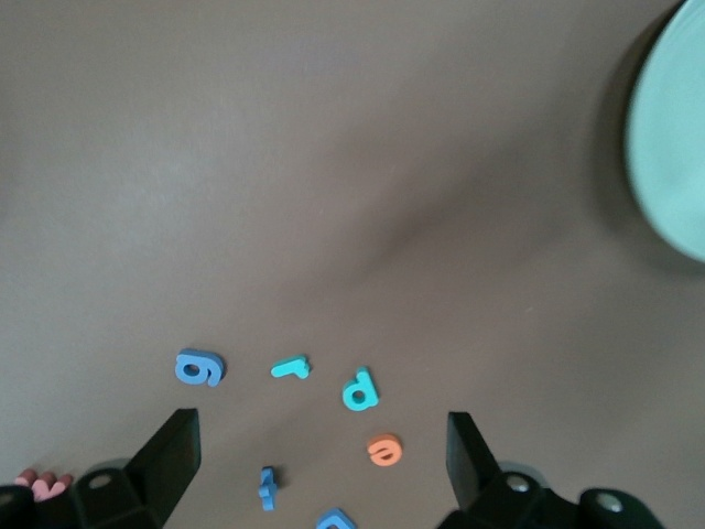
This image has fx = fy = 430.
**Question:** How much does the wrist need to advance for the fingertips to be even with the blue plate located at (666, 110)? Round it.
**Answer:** 13cm ahead.

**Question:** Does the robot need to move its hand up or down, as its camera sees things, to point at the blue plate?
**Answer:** Direction: up.

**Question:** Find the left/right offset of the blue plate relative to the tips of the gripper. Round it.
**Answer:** Roughly 22cm to the right for the blue plate.

